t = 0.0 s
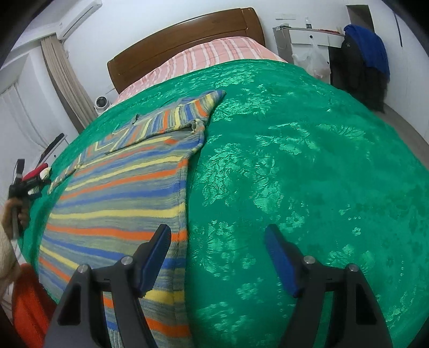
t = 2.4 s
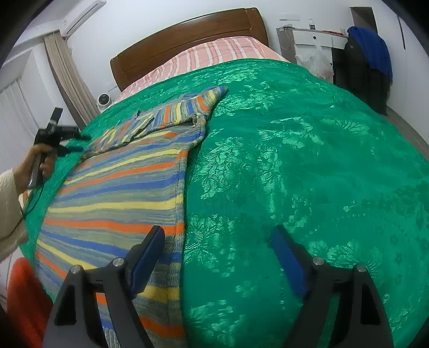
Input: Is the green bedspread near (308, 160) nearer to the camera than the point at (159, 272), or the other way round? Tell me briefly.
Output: The point at (159, 272), I think.
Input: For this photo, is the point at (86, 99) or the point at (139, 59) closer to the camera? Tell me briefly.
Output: The point at (139, 59), I think.
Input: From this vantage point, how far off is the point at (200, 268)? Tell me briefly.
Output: It's roughly 10.1 centimetres from the lens.
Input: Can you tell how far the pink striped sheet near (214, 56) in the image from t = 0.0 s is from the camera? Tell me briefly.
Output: About 109.3 centimetres from the camera.
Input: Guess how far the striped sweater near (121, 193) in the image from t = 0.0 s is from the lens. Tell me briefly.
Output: Depth: 19.4 centimetres.
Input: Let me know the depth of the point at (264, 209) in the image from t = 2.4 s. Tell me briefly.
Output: The camera is 12.1 centimetres from the point at (264, 209) in the image from t = 2.4 s.
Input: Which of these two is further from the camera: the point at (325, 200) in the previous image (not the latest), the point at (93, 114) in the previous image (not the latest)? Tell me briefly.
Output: The point at (93, 114) in the previous image (not the latest), I'd say.
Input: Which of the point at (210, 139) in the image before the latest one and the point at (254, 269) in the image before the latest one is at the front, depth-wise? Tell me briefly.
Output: That's the point at (254, 269) in the image before the latest one.
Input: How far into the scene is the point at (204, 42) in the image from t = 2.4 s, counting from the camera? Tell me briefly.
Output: Estimated at 125.5 centimetres.
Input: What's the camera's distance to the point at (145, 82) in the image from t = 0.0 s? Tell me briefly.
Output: That's 139.9 centimetres.
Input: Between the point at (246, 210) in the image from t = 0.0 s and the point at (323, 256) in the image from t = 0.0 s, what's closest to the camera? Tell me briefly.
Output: The closer one is the point at (323, 256) in the image from t = 0.0 s.
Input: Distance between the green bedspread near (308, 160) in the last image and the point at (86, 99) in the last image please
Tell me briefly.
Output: My estimate is 282.0 centimetres.
